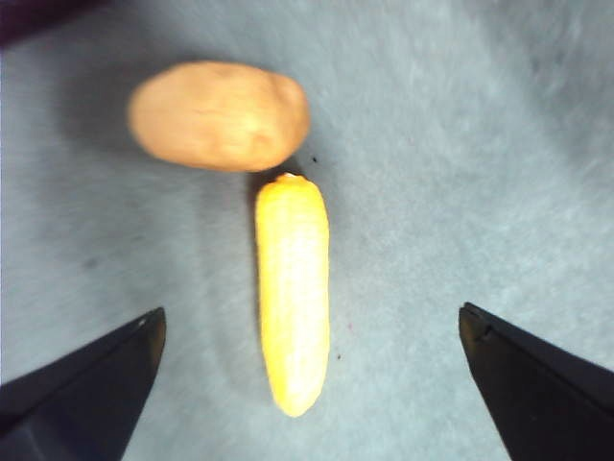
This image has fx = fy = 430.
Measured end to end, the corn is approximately 13.8 centimeters.
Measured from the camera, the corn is 23.9 centimeters away.
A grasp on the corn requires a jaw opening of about 4.0 centimeters.
